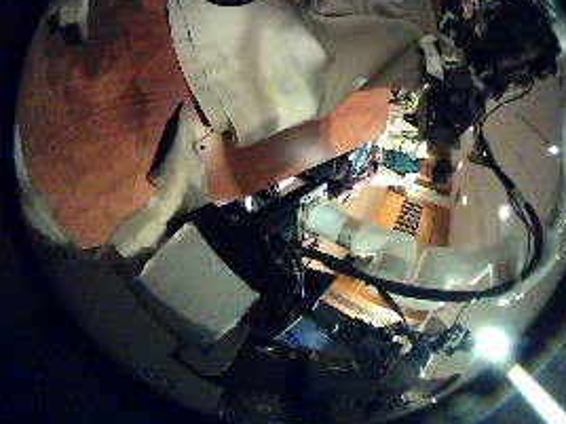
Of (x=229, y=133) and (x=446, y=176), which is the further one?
(x=446, y=176)

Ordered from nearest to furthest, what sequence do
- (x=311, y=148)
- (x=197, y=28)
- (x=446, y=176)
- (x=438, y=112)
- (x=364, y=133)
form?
(x=197, y=28) < (x=438, y=112) < (x=311, y=148) < (x=364, y=133) < (x=446, y=176)

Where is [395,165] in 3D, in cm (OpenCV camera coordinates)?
(83.9, -28.0, 98.7)

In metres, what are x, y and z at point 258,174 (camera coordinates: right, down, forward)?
(-0.037, -0.055, 0.240)

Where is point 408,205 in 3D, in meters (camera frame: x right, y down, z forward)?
(4.406, 0.160, 4.858)

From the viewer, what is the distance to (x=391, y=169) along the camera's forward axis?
1.025 meters

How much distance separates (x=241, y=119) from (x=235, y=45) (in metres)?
0.086

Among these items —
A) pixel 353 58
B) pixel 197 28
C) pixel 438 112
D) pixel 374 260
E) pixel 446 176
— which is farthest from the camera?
pixel 446 176

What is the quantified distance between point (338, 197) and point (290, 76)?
798 millimetres

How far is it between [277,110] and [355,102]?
314 mm

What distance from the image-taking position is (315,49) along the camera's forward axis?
141 millimetres

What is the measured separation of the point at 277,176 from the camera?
269 mm

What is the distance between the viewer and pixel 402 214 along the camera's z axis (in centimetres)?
481.3

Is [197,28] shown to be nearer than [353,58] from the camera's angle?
Yes

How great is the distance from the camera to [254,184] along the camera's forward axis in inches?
9.67

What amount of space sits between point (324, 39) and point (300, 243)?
1.745ft

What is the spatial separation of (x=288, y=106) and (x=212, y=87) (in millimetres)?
97

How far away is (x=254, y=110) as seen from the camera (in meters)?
0.147

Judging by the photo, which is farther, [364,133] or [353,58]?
[364,133]

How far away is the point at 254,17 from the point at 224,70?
7.4 centimetres

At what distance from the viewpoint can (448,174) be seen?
684mm

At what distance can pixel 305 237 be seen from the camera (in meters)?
0.547

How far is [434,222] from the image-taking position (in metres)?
4.298
